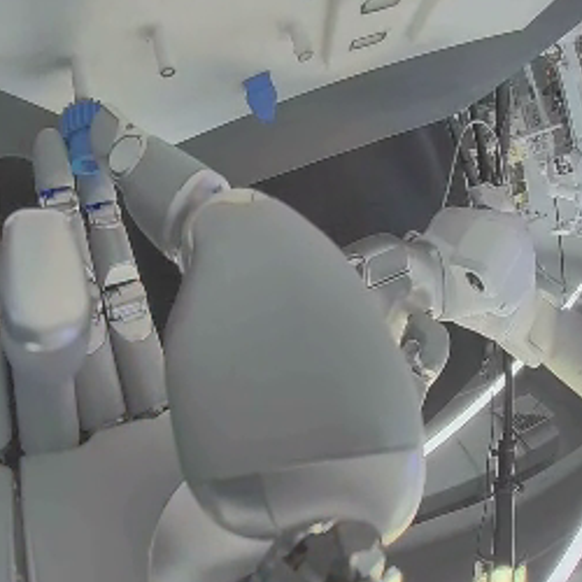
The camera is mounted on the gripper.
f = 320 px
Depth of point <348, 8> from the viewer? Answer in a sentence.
Relative to the camera, point <348, 8> sits at a depth of 13.7 centimeters.
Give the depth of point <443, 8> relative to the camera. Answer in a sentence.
Looking through the camera, point <443, 8> is about 16.0 centimeters away.
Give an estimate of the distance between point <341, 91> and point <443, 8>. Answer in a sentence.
Point <341, 91> and point <443, 8> sit about 13.1 centimeters from each other.
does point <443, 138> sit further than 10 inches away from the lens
Yes
